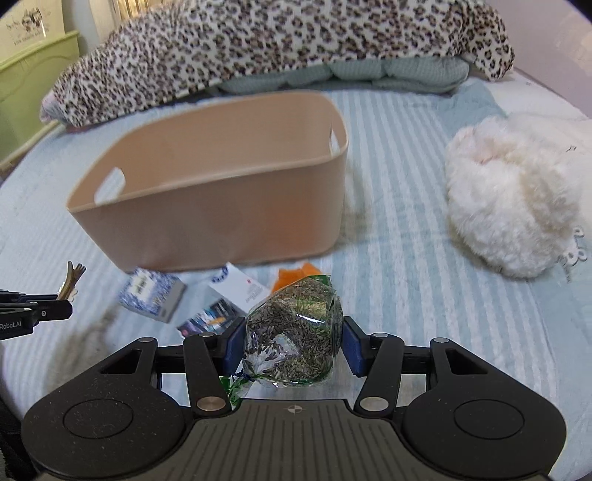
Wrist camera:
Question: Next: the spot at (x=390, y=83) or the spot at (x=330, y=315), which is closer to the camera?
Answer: Comparing the spot at (x=390, y=83) with the spot at (x=330, y=315), the nearer to the camera is the spot at (x=330, y=315).

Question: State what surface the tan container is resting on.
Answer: It is resting on a bed with a pale blue and white striped cover.

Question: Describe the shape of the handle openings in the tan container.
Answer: Rounded, elongated slots

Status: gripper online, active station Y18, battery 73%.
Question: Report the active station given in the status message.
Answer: Y18

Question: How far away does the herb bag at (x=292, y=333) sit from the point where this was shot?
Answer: Seen from the camera, the herb bag at (x=292, y=333) lies at a depth of 11.9 cm.

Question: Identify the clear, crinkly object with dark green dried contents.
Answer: It is a clear plastic bag of what looks like dried herbs.

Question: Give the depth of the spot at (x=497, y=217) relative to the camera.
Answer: In this image, the depth of the spot at (x=497, y=217) is roughly 20.9 cm.

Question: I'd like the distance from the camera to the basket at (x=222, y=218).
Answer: Seen from the camera, the basket at (x=222, y=218) lies at a depth of 22.6 cm.

